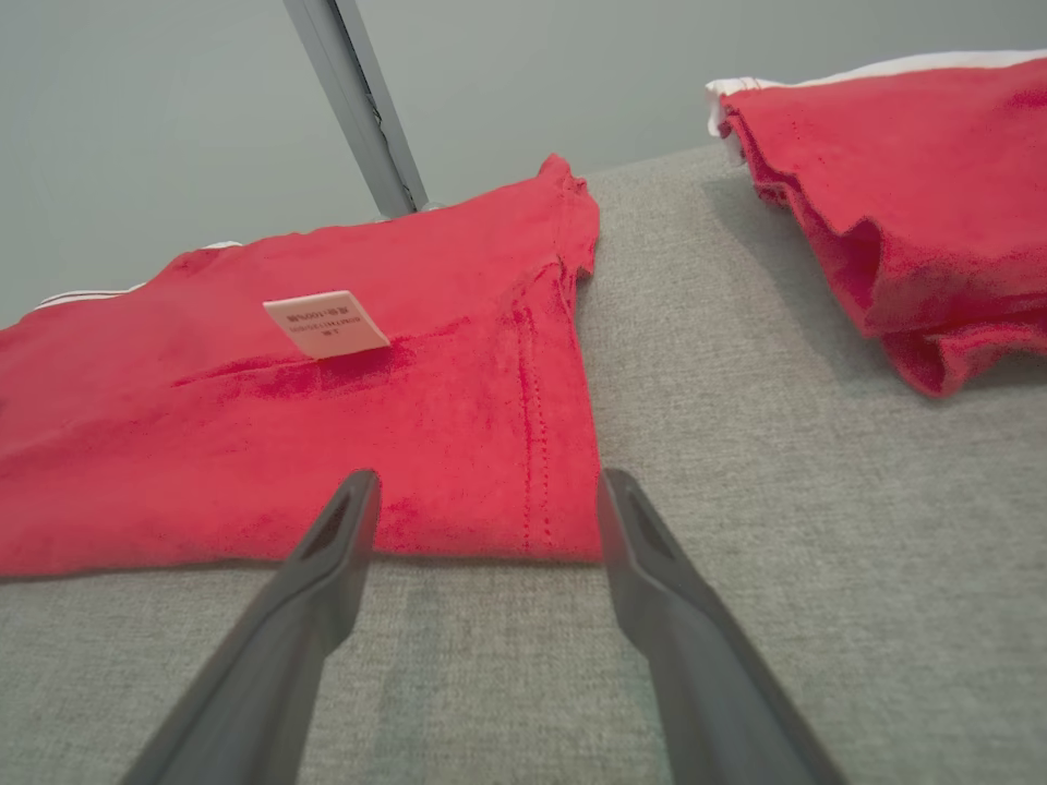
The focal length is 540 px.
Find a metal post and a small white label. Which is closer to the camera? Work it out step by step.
Metal post: pixel (358, 104), depth ≈ 56.8 cm
Small white label: pixel (324, 324), depth ≈ 16.9 cm
Comparison: 16.9 < 56.8
Answer: small white label
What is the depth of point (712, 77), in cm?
50.0
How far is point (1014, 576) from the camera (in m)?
0.094
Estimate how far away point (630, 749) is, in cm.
9.3
